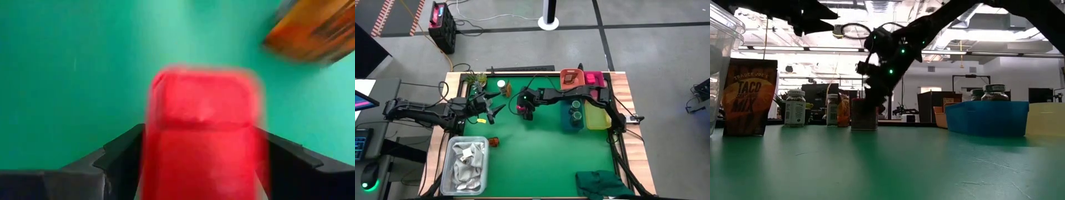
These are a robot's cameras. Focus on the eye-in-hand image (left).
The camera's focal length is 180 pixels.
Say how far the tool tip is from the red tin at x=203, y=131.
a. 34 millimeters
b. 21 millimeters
a
